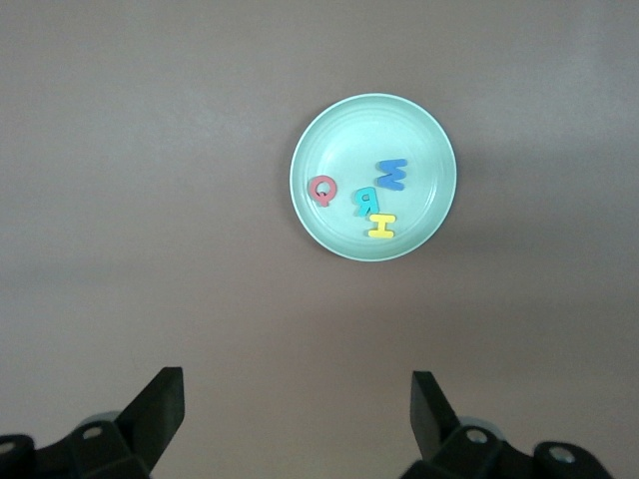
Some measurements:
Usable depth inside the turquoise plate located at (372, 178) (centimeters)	2 cm
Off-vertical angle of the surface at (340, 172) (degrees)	89°
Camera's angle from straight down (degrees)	13°
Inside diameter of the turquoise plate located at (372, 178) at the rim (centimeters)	19 cm
